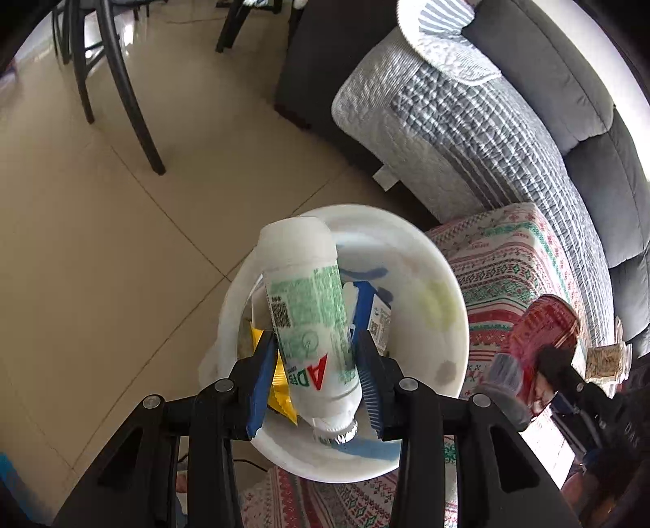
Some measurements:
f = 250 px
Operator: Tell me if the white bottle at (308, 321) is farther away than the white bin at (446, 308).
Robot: No.
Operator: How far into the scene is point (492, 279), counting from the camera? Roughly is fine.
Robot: Approx. 26 cm.
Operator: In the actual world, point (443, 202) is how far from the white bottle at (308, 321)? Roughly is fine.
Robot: Approx. 46 cm.
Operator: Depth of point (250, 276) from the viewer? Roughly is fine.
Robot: Approx. 13 cm.
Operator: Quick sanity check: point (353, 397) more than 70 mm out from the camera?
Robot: Yes.
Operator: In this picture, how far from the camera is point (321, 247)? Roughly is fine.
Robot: Approx. 11 cm.
